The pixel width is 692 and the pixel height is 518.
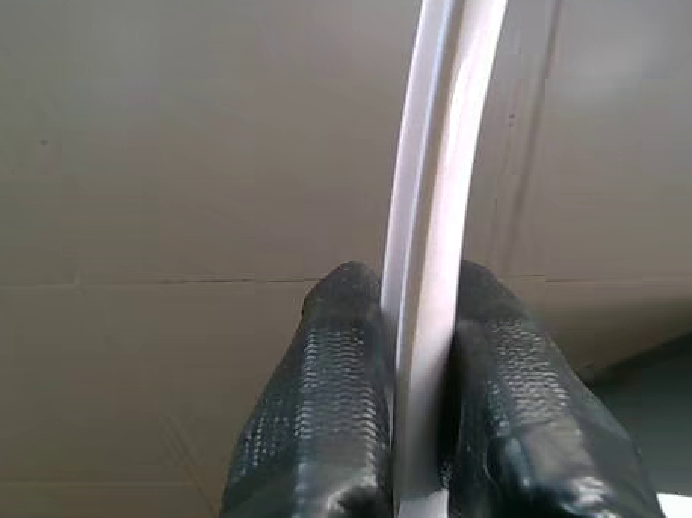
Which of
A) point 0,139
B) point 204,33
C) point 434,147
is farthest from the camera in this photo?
point 0,139

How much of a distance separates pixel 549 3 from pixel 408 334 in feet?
0.455

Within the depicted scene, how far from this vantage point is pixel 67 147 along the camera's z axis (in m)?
0.226

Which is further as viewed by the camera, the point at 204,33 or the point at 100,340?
the point at 100,340

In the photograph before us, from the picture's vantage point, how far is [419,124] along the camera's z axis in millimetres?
71

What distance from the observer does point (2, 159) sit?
0.232 metres

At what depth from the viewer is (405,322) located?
72 mm

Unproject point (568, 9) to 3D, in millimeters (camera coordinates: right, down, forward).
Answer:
(64, -72, 173)

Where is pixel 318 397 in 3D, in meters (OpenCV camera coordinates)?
(-0.003, 0.014, 0.063)

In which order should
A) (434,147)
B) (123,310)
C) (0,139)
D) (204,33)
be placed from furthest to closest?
(123,310)
(0,139)
(204,33)
(434,147)

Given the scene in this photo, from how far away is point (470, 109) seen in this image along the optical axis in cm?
7.0

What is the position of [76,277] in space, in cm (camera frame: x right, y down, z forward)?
(-12.6, 0.8, 28.6)

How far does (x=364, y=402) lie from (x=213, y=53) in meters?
0.159

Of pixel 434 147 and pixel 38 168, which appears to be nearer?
pixel 434 147

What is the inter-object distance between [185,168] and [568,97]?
0.139 m

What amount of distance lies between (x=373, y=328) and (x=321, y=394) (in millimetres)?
12

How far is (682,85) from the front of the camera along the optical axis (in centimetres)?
19.0

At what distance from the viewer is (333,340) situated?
0.069 meters

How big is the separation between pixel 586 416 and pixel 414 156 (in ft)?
0.110

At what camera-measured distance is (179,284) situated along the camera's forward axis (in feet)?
0.941

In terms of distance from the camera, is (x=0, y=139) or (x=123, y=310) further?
(x=123, y=310)

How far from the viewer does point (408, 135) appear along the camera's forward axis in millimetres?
72
